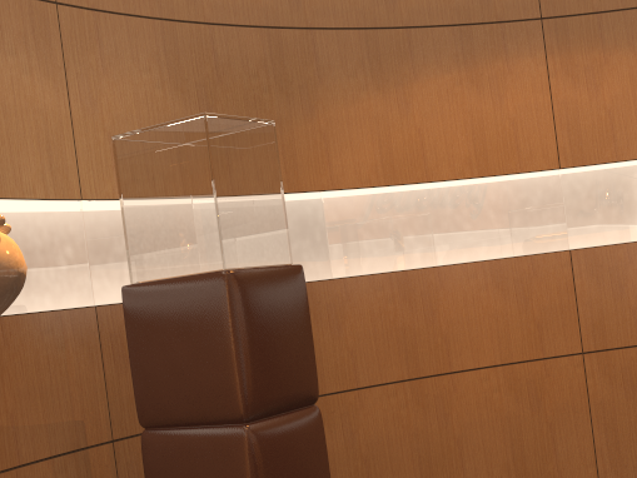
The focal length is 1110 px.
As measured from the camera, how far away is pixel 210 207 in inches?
139

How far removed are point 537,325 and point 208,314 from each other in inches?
97.3

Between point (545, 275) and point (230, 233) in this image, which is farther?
point (545, 275)

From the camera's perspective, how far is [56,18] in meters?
4.19

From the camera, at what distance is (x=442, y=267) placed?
5.36 meters

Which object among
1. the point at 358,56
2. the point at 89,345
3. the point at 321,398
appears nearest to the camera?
the point at 89,345

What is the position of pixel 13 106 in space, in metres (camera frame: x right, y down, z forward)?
(-1.08, -0.47, 3.92)

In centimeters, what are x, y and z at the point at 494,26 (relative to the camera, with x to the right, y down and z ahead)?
(86, -103, 557)

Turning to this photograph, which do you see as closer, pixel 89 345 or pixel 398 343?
pixel 89 345

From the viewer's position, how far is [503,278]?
5470 mm

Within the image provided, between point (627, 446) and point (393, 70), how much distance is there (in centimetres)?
218

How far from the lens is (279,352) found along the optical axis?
361 centimetres

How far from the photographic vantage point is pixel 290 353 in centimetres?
366

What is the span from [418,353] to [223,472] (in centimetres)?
196

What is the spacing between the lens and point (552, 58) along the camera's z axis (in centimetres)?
562

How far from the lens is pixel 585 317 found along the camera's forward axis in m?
5.56

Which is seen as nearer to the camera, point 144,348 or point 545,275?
point 144,348

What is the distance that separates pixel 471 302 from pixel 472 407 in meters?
0.51

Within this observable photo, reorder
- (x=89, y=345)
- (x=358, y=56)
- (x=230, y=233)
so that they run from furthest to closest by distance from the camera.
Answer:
(x=358, y=56) → (x=89, y=345) → (x=230, y=233)

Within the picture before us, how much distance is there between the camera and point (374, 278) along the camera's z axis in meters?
5.19

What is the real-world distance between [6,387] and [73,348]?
380 mm

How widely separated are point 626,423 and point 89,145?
3023mm

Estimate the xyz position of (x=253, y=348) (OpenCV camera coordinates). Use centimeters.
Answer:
(-21, 35, 349)
